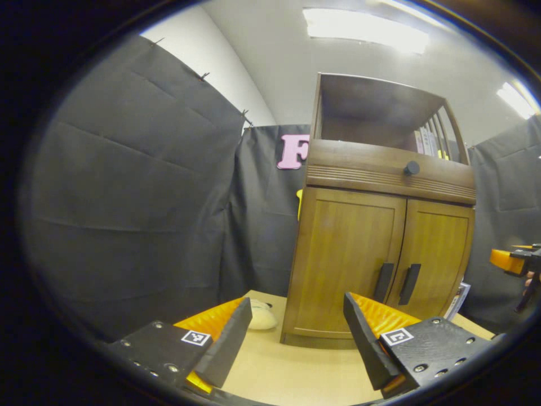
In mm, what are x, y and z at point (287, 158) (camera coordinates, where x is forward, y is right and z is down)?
(1406, 128, -405)

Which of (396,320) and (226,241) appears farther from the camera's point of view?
(226,241)

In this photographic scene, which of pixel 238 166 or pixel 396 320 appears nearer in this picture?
pixel 396 320

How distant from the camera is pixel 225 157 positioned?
1443 millimetres

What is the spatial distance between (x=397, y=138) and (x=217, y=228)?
1.477 meters

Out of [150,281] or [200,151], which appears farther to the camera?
[200,151]

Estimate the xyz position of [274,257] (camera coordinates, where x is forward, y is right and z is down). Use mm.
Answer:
(1273, 20, 459)

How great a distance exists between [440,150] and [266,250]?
4.396ft

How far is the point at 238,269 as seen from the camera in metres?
1.348

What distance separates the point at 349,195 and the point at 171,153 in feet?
3.315

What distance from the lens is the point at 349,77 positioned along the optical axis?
655 mm

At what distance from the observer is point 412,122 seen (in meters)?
0.753

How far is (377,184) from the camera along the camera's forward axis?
48.7 cm

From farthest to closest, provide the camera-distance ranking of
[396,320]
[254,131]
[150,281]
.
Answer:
[254,131]
[150,281]
[396,320]

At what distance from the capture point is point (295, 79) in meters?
2.052

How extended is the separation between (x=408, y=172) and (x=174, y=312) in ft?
4.920

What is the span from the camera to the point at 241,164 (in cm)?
152.9

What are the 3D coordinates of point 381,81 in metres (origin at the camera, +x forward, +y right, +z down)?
(0.595, 0.545, -0.731)

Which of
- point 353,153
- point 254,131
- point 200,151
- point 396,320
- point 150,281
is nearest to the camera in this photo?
point 396,320

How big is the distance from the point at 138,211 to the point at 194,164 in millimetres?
534

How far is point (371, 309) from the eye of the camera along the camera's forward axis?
0.101 meters

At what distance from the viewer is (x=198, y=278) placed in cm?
113.1

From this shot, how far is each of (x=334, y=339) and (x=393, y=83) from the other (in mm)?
1364
